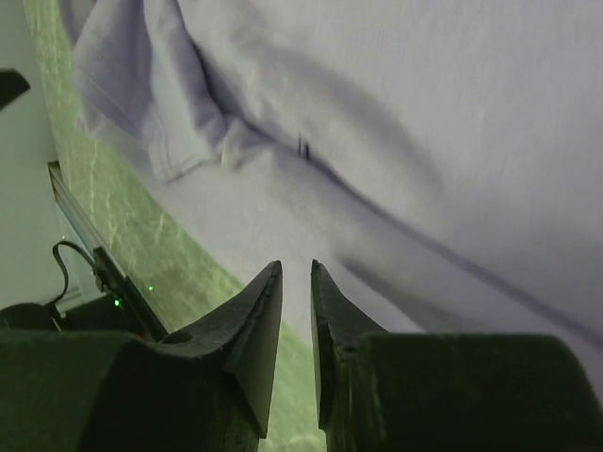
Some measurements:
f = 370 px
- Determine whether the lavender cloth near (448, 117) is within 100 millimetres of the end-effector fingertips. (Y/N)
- Y
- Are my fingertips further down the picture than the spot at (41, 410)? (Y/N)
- N
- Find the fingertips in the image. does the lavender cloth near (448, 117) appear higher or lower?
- higher
